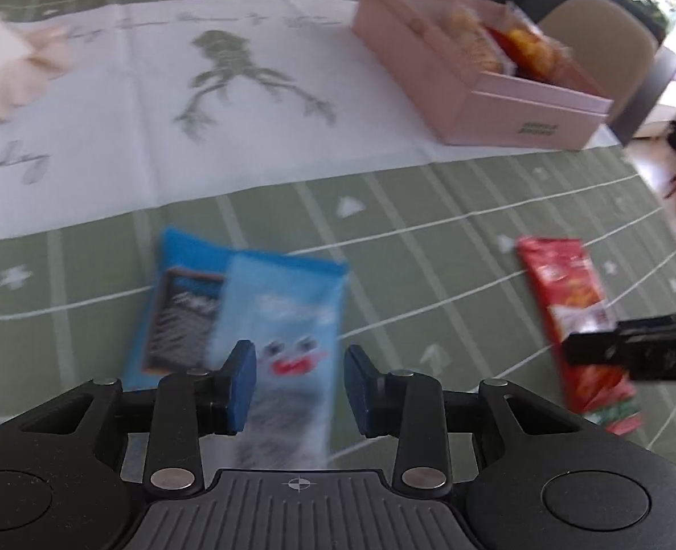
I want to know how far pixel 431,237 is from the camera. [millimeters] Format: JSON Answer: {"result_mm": 252}
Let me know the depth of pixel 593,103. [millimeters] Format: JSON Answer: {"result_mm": 325}
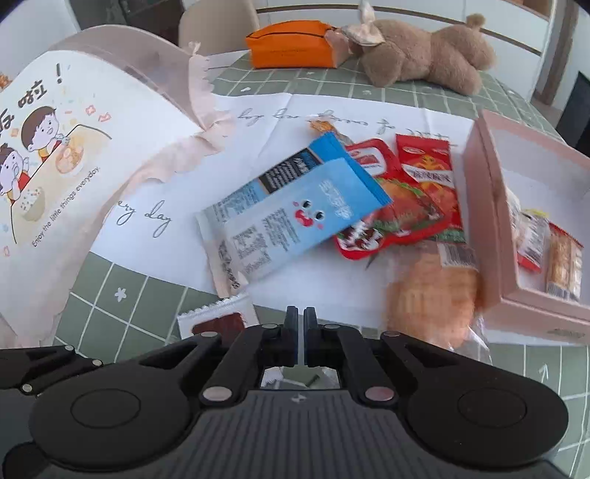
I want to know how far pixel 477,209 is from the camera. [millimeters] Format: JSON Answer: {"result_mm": 198}
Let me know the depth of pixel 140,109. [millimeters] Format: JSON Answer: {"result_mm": 255}
